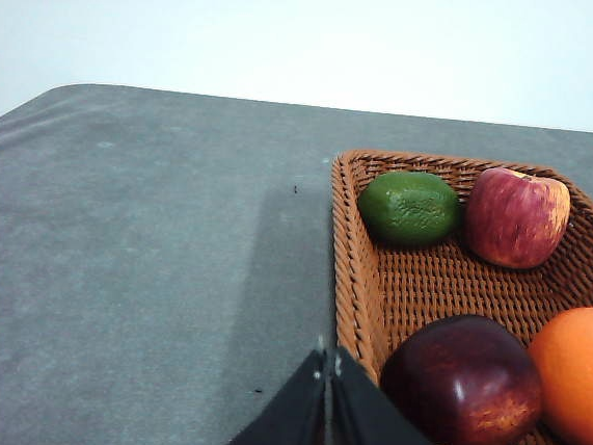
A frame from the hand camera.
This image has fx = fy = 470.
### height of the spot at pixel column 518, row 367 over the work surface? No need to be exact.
7 centimetres

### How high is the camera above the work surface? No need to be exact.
21 centimetres

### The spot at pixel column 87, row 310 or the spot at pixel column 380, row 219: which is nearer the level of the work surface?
the spot at pixel column 87, row 310

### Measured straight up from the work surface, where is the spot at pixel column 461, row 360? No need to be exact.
7 centimetres

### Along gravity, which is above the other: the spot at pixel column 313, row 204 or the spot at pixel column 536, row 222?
the spot at pixel column 536, row 222

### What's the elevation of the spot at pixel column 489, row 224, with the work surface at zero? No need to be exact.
5 centimetres

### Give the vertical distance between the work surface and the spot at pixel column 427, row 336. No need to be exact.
7 centimetres

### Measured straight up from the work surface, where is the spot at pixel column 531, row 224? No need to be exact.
6 centimetres

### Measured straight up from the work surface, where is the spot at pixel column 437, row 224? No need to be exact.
4 centimetres

